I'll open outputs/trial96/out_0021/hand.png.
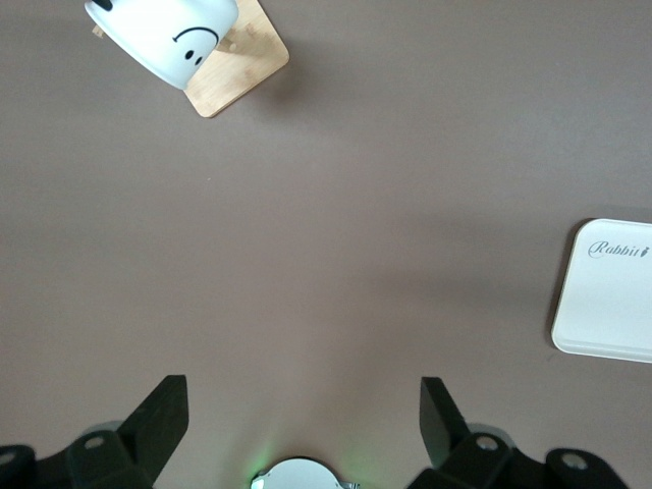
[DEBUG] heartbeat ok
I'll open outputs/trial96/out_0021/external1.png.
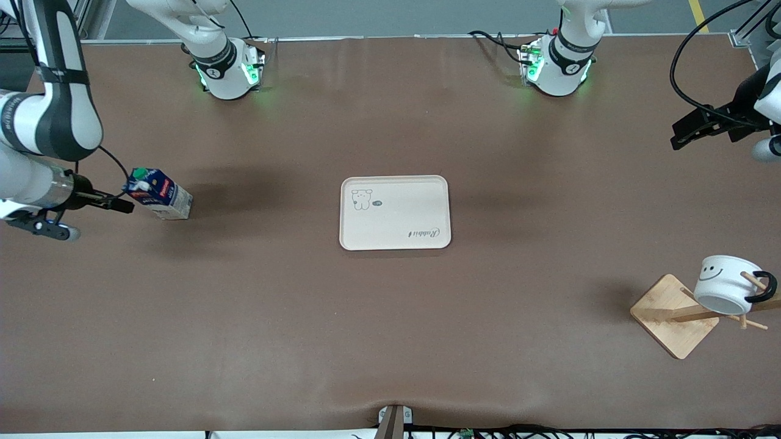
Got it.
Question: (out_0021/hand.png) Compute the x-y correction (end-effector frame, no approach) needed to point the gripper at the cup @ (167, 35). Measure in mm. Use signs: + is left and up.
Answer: [115, 214]

